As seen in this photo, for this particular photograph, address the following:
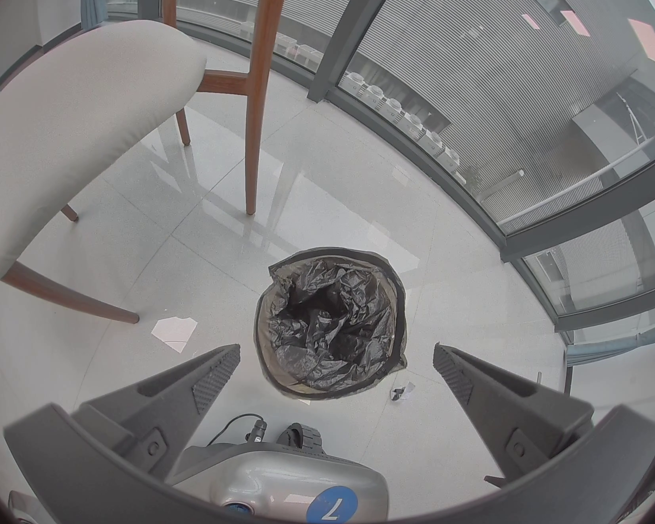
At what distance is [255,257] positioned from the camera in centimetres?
55.4

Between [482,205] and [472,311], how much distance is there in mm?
658

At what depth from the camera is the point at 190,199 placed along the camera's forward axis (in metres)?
0.517

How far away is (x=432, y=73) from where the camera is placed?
0.611 m

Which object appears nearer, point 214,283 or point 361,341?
point 361,341

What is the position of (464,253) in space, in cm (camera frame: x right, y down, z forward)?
(69.6, -3.5, 93.0)

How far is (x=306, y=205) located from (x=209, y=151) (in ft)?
1.242

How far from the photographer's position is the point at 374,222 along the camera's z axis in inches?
29.41

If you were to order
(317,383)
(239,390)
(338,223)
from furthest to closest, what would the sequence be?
1. (338,223)
2. (239,390)
3. (317,383)

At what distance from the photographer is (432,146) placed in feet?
2.997

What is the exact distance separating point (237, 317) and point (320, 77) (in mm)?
1001

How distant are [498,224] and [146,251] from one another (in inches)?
67.55

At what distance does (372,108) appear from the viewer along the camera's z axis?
0.880m

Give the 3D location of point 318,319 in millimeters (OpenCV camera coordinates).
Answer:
(-15, 100, 353)

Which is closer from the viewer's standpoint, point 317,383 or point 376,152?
point 317,383

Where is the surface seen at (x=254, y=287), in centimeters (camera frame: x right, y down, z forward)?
(-19.5, 7.0, 53.3)

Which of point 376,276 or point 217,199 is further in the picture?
point 217,199

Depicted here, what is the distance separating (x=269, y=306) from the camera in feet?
1.000

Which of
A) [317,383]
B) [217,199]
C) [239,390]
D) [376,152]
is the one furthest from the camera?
[376,152]

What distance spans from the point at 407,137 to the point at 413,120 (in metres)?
0.100

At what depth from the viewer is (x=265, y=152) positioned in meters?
0.650

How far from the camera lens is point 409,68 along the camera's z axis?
63.6 centimetres

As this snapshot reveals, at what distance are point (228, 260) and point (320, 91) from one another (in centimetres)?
85.2
